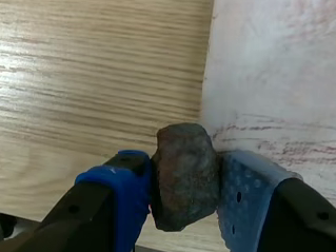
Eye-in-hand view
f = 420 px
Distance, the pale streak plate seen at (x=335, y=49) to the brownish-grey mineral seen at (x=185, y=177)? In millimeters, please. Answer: About 58 mm
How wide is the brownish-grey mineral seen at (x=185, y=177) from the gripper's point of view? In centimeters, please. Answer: About 2.3 cm
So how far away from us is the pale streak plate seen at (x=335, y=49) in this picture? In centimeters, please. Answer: About 10.2 cm
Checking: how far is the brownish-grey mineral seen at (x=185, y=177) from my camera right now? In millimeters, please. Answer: About 136 mm
